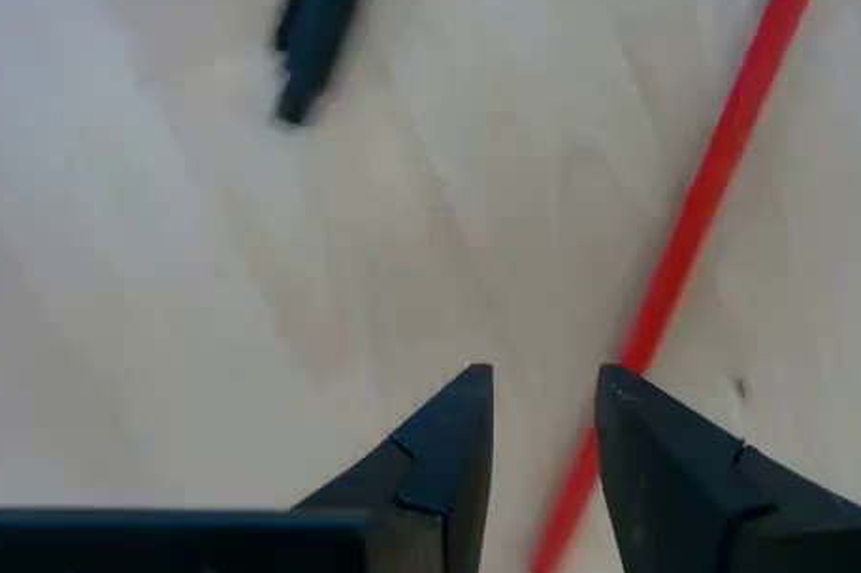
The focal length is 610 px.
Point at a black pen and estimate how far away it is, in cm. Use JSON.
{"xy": [321, 31], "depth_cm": 12.0}
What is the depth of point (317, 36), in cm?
12.0
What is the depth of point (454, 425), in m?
0.079
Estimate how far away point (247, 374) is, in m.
0.136
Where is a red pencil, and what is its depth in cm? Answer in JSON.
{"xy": [694, 229], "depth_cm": 12.7}
